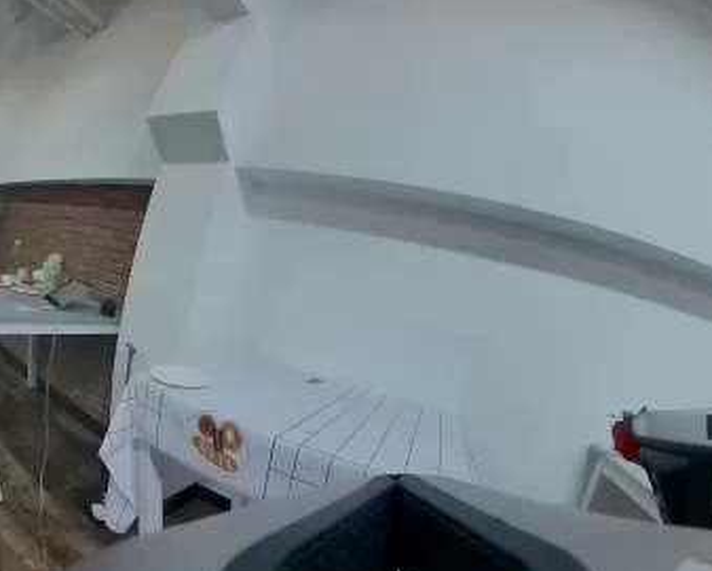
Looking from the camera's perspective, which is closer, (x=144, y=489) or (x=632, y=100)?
(x=144, y=489)

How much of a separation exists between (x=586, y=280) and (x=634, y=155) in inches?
20.48

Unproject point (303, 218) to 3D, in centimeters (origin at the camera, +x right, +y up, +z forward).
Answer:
(-22.3, 28.0, 134.5)

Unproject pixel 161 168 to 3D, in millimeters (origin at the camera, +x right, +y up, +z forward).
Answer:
(-896, 550, 1363)

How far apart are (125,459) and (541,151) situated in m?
1.571

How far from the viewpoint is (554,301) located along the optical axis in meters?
1.051

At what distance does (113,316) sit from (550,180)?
1.930m

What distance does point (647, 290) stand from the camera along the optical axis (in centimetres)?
95.7

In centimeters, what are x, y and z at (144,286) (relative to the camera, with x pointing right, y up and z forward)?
(-90.8, 1.3, 127.5)

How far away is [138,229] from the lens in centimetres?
163.1

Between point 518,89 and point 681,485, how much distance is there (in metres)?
1.327

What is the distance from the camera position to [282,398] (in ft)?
2.730

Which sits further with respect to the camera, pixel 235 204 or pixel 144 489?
pixel 235 204

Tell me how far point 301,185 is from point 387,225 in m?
0.407

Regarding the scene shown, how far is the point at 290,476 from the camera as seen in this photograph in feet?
1.822

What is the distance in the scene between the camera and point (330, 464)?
54.3 centimetres

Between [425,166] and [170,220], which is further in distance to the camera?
[170,220]

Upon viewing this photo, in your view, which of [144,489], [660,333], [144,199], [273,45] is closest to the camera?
[144,489]

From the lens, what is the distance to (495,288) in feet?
3.653

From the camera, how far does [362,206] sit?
4.229ft

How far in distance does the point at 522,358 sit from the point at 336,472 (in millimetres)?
837

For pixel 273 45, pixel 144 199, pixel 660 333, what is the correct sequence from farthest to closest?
pixel 144 199
pixel 273 45
pixel 660 333

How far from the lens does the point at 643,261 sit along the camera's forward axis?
0.979 m
